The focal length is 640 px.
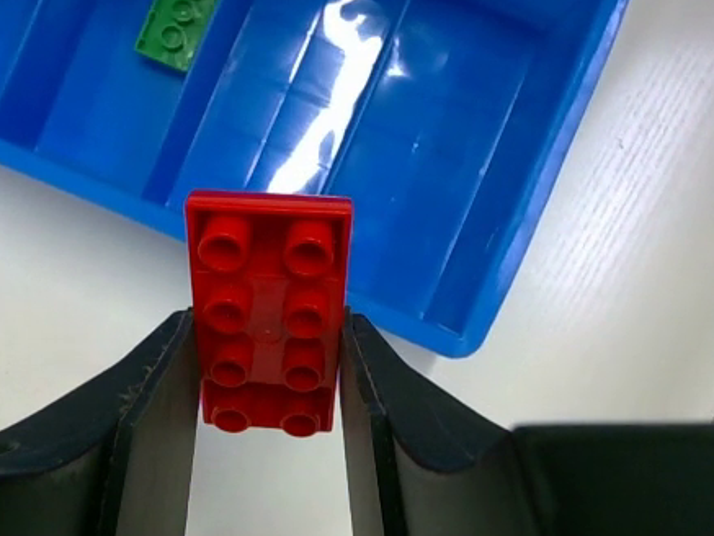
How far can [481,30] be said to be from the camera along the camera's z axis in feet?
1.217

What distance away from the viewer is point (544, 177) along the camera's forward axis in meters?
0.296

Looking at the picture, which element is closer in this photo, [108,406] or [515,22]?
[108,406]

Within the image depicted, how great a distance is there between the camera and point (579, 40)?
30.5 centimetres

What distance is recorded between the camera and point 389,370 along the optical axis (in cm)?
10.7

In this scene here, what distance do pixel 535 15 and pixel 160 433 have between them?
1.088ft

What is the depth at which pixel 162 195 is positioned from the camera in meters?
0.345

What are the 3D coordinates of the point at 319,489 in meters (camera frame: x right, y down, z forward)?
(-0.022, 0.128, 0.373)

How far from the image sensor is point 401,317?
292 millimetres

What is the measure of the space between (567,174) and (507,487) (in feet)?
1.188

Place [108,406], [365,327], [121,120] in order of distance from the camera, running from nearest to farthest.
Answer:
[108,406] → [365,327] → [121,120]

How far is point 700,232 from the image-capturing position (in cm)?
38.8

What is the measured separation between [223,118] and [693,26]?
0.279 meters

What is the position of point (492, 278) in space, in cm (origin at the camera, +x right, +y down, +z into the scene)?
(6.1, 0.5, 29.7)

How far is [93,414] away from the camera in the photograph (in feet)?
0.278

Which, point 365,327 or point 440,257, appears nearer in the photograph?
point 365,327

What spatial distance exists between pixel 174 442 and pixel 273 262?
0.039 m

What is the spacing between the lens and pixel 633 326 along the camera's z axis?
0.386 m

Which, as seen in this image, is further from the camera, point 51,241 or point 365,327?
point 51,241

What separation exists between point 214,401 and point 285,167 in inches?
9.21

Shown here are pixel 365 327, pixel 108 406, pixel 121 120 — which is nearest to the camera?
pixel 108 406

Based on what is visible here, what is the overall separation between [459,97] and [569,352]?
0.525ft

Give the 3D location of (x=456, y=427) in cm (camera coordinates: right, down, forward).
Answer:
(1.2, 2.0, 8.2)
